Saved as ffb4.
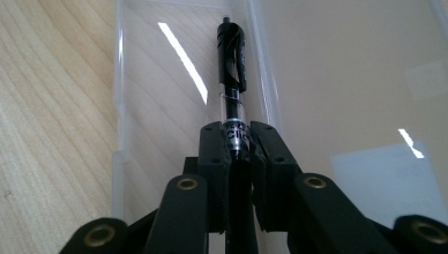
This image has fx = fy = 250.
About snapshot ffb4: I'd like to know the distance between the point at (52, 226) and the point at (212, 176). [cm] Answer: about 8.0 cm
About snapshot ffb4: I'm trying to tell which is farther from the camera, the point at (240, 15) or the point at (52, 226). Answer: the point at (240, 15)
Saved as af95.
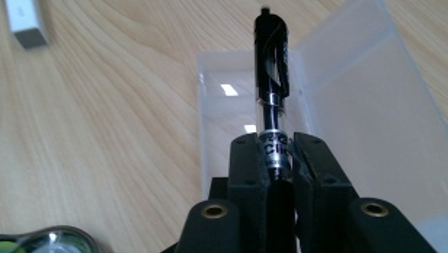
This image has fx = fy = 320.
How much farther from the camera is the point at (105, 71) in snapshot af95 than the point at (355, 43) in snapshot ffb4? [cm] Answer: 6.6 cm
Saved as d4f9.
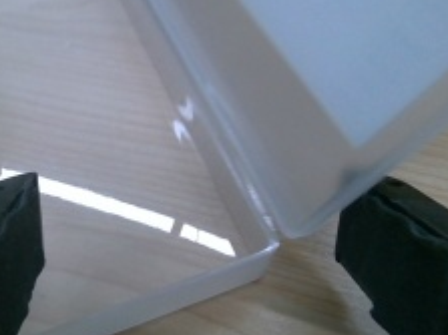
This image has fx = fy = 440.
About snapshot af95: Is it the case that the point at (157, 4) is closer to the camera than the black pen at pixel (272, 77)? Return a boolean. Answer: false
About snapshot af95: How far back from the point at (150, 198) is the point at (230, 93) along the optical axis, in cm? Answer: about 4.5 cm
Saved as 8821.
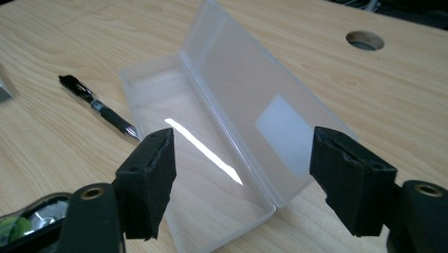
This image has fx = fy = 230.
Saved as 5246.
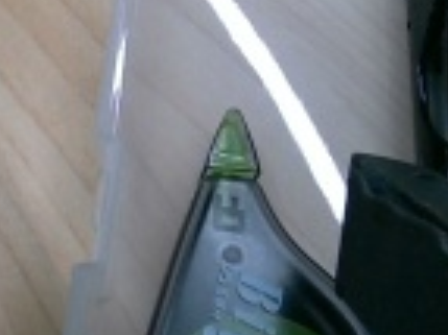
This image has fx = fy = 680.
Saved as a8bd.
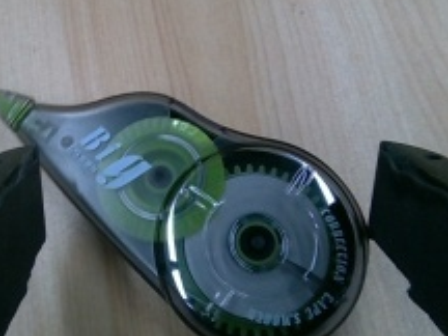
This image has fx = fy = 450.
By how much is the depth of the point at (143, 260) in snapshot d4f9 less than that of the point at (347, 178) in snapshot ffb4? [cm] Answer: 3.5 cm
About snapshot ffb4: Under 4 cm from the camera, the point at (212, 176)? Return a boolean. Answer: false
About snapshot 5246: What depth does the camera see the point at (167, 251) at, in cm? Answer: about 12.5 cm
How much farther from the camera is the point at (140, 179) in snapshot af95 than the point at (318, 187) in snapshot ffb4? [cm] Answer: 13.6 cm
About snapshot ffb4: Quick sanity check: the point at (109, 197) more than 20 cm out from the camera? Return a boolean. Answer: false
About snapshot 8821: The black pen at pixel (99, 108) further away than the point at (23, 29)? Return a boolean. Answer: false
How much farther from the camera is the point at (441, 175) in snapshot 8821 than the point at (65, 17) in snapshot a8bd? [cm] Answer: 6.2 cm
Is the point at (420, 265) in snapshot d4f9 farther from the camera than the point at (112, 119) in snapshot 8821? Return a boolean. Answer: false
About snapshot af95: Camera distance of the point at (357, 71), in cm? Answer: about 19.7 cm
